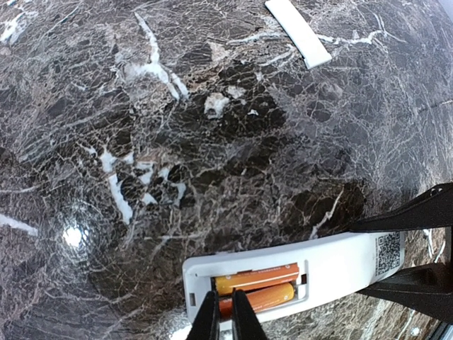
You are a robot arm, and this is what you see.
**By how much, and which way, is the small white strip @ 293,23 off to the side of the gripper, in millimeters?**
Right by 51mm

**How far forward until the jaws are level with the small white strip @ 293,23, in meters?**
About 0.123m

